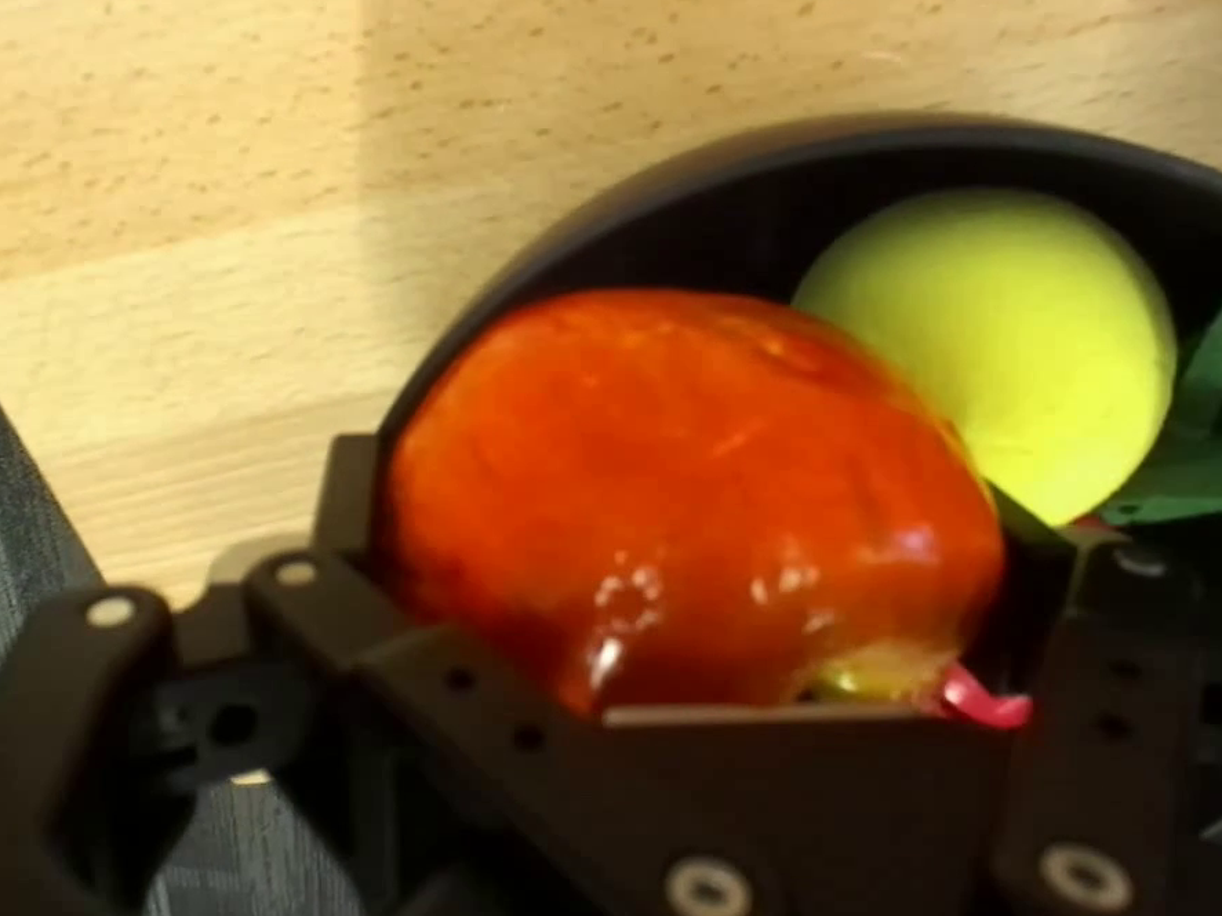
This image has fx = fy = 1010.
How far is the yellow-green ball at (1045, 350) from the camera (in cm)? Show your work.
True span ≈ 5.1 cm
Opposite edges: (888, 208), (1150, 446)
Span in pixels = √((1150 − 888)² + (446 − 208)²) = 354 px
Distance = focal length × true span / span in pixels = 1010 × 5.1 / 354 = 14.6 cm
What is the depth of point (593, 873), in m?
0.07
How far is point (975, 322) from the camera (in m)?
0.15
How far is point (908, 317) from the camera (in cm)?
15.1
